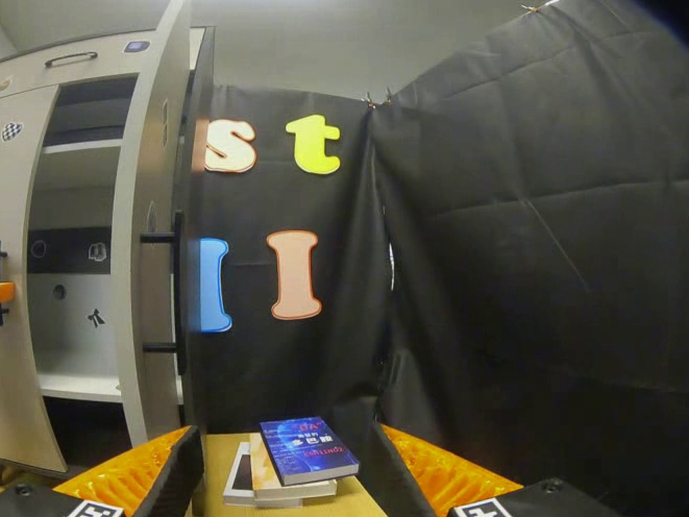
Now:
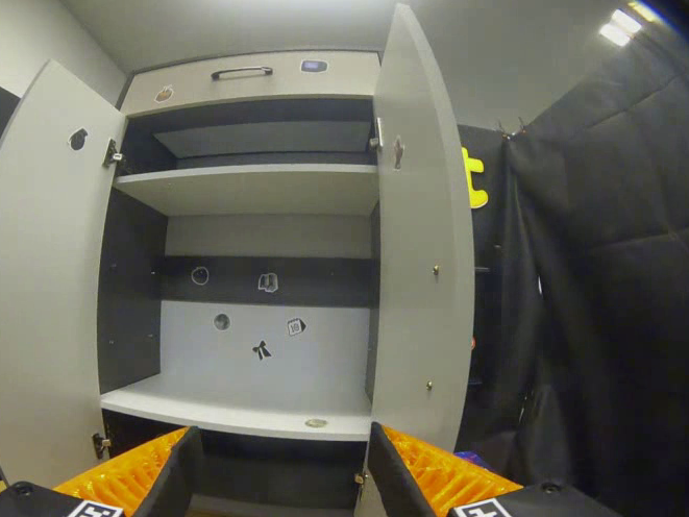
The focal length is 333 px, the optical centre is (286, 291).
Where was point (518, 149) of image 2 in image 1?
[380, 118]
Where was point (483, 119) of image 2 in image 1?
[354, 90]
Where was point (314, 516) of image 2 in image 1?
hidden
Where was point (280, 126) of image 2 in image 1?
[104, 102]
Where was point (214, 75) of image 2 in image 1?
[47, 63]
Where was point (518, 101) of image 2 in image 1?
[395, 71]
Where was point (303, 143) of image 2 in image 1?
hidden
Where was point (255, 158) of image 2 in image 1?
[90, 133]
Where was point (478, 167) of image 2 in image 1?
[334, 134]
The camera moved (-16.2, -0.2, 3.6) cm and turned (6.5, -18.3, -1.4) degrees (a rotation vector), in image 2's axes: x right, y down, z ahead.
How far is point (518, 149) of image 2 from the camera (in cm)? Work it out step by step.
In image 1: (380, 118)
Lens distortion: too large to triangulate
Estimated depth: about 85.8 cm
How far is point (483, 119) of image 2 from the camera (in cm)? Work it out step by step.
In image 1: (354, 90)
Lens distortion: too large to triangulate
Estimated depth: about 94.1 cm
